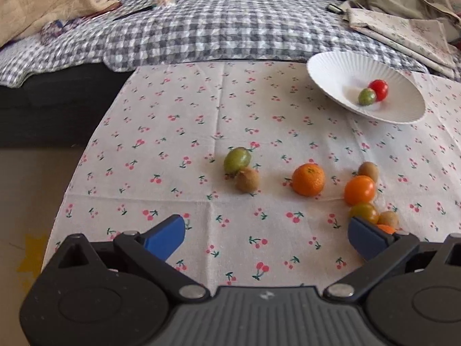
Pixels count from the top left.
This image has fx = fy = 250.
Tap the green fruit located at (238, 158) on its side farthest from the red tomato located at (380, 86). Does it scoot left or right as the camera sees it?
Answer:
Right.
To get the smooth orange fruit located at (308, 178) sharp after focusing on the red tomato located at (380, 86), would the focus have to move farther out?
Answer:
No.
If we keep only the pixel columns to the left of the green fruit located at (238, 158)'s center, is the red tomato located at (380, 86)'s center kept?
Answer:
No.
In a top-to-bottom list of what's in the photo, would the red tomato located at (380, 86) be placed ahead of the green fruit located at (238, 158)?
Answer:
Yes.
